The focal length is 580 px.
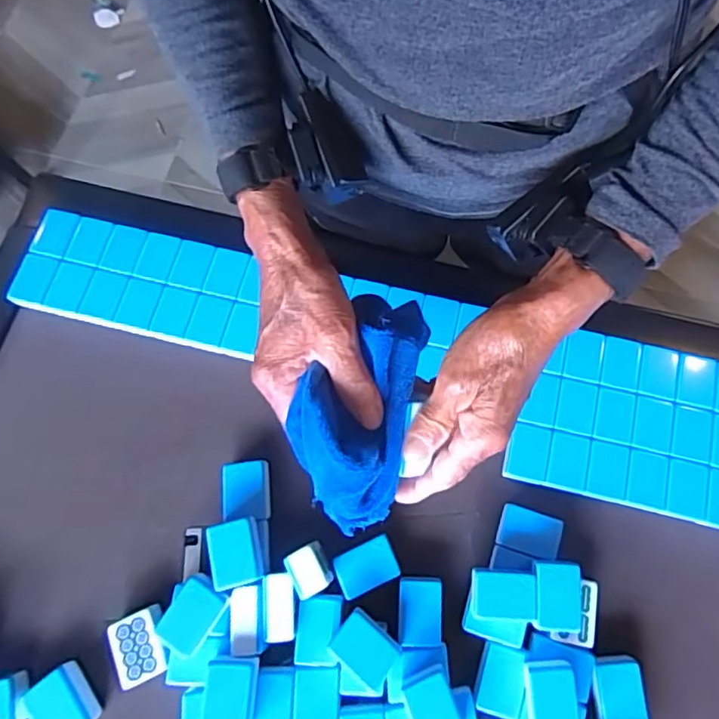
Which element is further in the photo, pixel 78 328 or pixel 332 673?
pixel 78 328

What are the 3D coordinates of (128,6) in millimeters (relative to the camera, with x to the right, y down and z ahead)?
(-698, -1083, 1769)

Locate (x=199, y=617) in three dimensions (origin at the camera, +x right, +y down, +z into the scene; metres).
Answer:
(-0.130, 0.212, 0.525)

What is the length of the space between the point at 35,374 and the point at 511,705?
0.553 metres

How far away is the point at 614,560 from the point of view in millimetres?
557

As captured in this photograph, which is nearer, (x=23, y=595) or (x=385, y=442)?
(x=385, y=442)

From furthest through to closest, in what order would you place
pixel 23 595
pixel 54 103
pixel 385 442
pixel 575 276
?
pixel 54 103
pixel 23 595
pixel 385 442
pixel 575 276

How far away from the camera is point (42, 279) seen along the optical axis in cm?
62.9

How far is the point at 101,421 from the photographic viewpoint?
2.080 ft

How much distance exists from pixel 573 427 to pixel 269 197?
0.362 meters

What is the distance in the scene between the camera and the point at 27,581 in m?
0.593

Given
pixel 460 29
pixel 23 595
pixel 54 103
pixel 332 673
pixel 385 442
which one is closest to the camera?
pixel 460 29

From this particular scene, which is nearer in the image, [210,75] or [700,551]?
[210,75]

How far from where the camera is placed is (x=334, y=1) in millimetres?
278

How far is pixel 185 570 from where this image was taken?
579mm

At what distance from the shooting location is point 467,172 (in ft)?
1.248

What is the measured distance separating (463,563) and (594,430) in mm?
176

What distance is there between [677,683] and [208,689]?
0.404m

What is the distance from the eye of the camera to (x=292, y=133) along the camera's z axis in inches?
14.46

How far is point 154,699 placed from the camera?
1.815 ft

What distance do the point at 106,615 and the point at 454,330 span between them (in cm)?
41.1

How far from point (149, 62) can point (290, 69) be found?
1.572 m

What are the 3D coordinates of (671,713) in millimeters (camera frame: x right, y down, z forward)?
(277, 309, 520)
